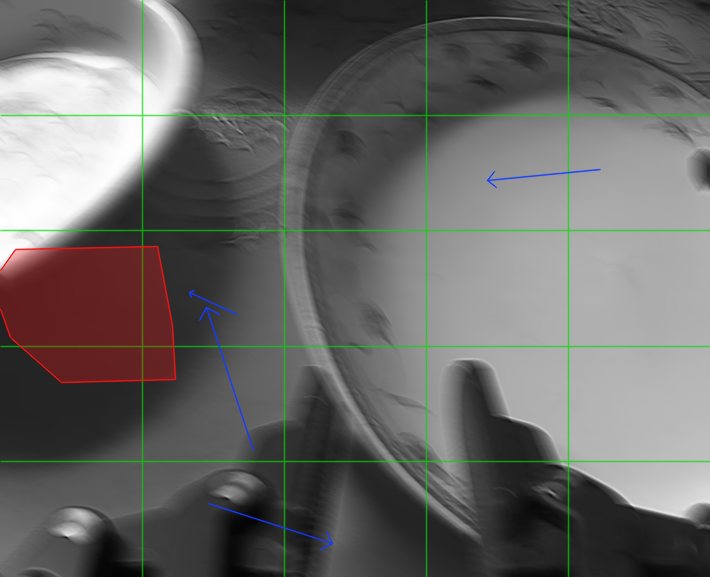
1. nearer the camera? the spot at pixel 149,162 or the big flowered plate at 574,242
That would be the spot at pixel 149,162.
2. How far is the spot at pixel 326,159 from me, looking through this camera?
It's about 14.9 cm away.
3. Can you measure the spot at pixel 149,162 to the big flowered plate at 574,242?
My estimate is 13.2 cm.
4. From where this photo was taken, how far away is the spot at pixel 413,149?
It's about 17.2 cm away.
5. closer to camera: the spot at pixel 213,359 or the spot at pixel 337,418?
The nearer one is the spot at pixel 337,418.
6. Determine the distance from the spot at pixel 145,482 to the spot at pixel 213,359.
About 3.8 cm.
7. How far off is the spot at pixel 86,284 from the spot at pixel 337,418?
It comes to 9.1 cm.
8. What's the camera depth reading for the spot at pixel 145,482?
Roughly 12.2 cm.
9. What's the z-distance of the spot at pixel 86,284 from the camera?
Looks like 14.6 cm.
